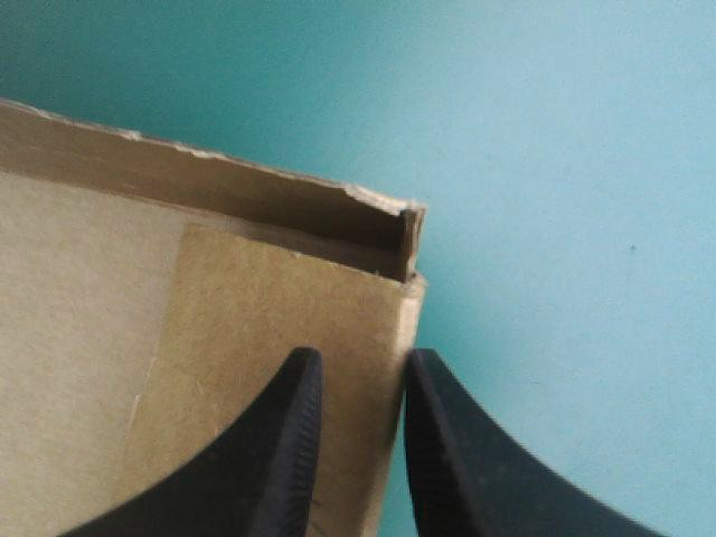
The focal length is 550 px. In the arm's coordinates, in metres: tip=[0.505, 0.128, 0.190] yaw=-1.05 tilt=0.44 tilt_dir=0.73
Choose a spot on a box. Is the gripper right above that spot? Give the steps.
Box: at (168, 269)
Where the gripper would land: (363, 387)
Error right in the picture ≈ -0.086 m
Error up in the picture ≈ 0.026 m
Picture right, in the arm's axes = (cos(yaw), sin(yaw)) = (cos(-1.05), sin(-1.05)) = (0.498, -0.867)
Picture up, in the arm's axes = (-sin(yaw), cos(yaw)) = (0.867, 0.498)
Move = error right * picture right + error up * picture up = -0.086 * (0.498, -0.867) + 0.026 * (0.867, 0.498) = (-0.020, 0.088) m
Target = tip + move = (0.505, 0.128) + (-0.020, 0.088) = (0.485, 0.216) m
Distance to move = sqrt((-0.020)^2 + 0.088^2) = 0.090 m
Lined up (within 0.02 m)? 0.090 >= 0.02, so no
